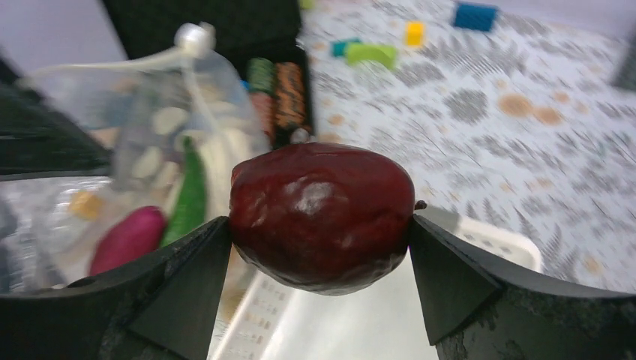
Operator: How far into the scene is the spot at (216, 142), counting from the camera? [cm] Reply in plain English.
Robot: I'd say 28.8 cm.
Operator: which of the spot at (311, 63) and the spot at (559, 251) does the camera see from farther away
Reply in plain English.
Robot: Looks like the spot at (311, 63).
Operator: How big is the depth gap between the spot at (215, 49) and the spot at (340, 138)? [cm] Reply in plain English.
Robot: Roughly 7.8 cm.
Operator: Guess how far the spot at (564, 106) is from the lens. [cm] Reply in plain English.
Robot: I'd say 41.2 cm.
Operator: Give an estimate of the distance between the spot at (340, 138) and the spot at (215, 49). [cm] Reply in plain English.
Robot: My estimate is 26.6 cm.
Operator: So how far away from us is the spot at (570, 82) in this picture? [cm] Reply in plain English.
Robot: Somewhere near 42.9 cm.
